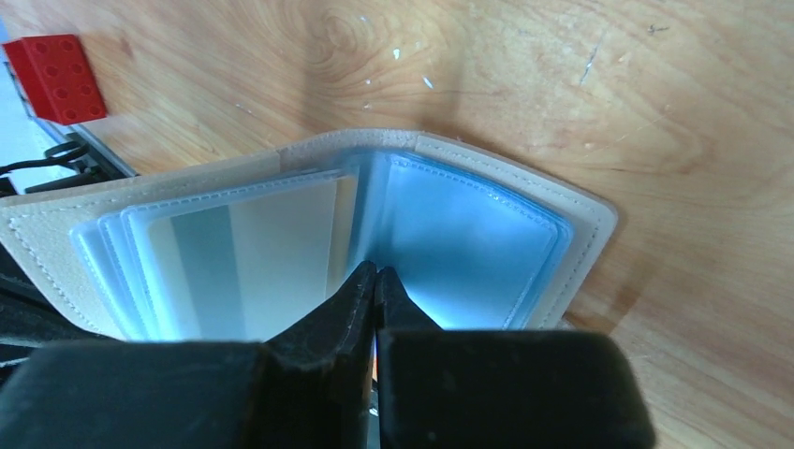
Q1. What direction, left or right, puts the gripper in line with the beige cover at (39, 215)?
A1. left

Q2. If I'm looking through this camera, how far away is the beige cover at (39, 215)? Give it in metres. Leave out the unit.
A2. 0.08

